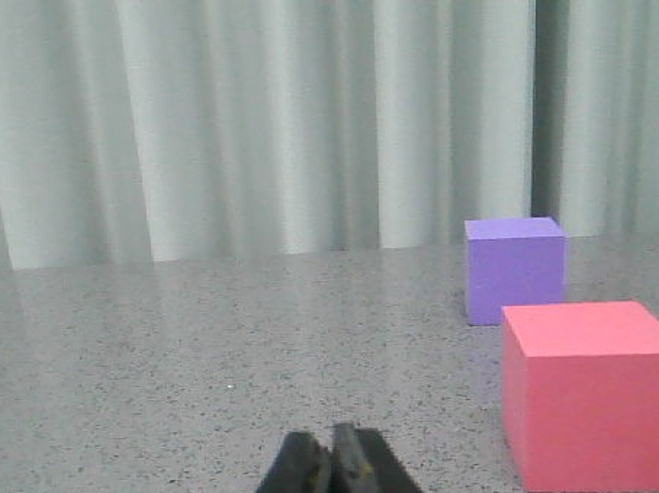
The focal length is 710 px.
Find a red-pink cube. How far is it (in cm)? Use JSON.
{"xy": [594, 370], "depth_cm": 27.2}
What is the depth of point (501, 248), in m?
0.46
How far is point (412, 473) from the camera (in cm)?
31.2
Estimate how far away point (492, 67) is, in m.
0.66
